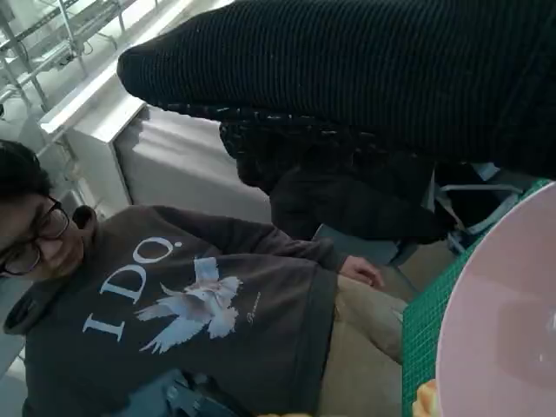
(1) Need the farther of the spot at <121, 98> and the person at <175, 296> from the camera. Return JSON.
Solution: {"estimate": "spot at <121, 98>"}
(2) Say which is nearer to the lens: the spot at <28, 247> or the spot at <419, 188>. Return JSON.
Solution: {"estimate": "spot at <28, 247>"}
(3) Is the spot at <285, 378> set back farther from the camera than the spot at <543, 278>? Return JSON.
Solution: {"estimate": true}
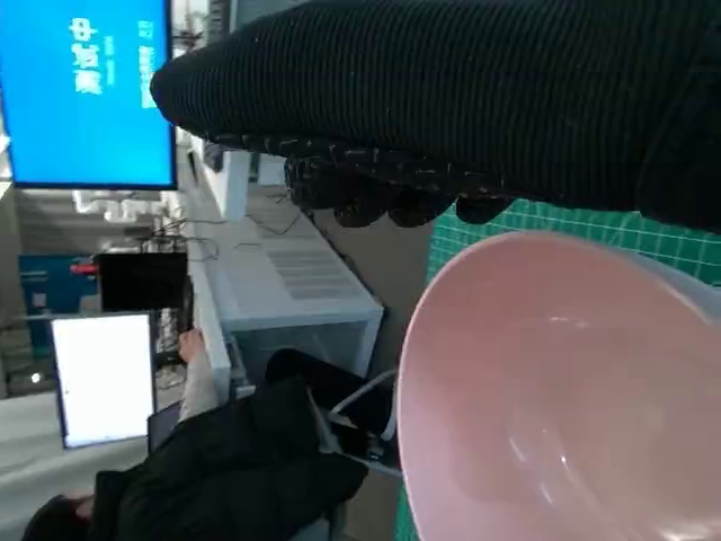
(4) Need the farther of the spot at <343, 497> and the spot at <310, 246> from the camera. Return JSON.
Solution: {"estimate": "spot at <310, 246>"}
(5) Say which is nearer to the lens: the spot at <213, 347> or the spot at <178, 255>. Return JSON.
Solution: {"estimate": "spot at <213, 347>"}
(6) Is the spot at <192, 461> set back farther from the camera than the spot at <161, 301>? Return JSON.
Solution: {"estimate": false}
